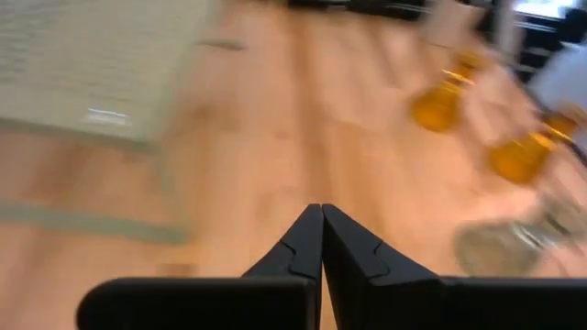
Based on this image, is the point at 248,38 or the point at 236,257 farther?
the point at 248,38

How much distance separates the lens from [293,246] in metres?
0.072

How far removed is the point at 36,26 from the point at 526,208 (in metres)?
0.672

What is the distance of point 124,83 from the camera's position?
0.364 meters

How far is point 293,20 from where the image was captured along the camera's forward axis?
0.525 metres

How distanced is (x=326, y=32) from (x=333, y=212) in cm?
49.1

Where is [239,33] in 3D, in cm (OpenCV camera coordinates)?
(-8.9, -21.5, 47.3)

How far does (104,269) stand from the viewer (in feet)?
0.779

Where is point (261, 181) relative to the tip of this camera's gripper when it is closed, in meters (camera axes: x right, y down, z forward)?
(-0.046, -0.005, 0.203)

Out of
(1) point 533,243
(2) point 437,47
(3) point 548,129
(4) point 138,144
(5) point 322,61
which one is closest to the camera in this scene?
(1) point 533,243

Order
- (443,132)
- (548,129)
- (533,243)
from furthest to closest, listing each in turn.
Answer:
(443,132)
(548,129)
(533,243)

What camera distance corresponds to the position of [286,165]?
33.0 centimetres

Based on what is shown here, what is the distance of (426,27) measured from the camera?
56.3 cm

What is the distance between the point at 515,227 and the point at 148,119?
391 mm

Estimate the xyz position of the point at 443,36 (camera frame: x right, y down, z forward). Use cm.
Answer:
(27.5, -24.6, 54.8)

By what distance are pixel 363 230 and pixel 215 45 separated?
1.425ft

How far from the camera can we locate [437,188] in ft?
1.138

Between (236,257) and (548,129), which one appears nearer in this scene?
(236,257)

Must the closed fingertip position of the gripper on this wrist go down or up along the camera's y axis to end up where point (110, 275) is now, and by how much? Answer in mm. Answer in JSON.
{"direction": "down", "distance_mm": 67}

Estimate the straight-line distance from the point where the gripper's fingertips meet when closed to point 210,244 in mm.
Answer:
183

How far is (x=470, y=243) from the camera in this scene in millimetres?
308

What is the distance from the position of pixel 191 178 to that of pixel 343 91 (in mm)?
247

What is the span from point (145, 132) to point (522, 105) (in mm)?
566

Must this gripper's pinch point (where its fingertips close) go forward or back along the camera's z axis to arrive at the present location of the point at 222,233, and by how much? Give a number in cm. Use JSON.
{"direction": "forward", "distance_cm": 16.2}

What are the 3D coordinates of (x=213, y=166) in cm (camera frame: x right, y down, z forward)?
(-8.7, -0.2, 31.4)

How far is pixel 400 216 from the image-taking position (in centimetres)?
31.5

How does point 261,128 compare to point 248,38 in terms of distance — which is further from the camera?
point 248,38
